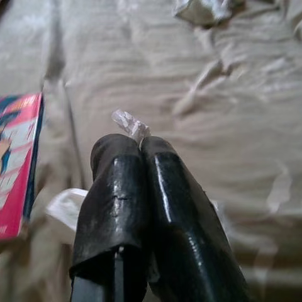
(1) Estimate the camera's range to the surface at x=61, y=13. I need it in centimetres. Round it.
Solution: 56 cm
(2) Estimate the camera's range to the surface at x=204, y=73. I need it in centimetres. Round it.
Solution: 45 cm
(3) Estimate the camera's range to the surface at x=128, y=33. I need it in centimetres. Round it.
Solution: 52 cm
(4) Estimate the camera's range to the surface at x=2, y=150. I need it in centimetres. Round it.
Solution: 27 cm
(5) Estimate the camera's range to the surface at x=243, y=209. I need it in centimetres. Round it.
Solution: 27 cm
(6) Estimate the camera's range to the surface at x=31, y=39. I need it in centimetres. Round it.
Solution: 47 cm
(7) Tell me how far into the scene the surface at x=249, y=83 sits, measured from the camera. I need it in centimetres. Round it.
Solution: 44 cm
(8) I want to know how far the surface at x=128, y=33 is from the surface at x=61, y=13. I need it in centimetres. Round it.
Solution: 18 cm
